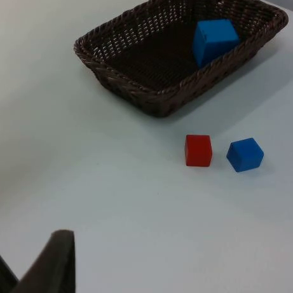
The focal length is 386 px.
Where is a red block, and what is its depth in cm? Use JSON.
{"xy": [198, 150], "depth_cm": 47.5}
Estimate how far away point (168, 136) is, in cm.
52.9
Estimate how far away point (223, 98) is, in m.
0.572
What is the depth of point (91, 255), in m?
0.420
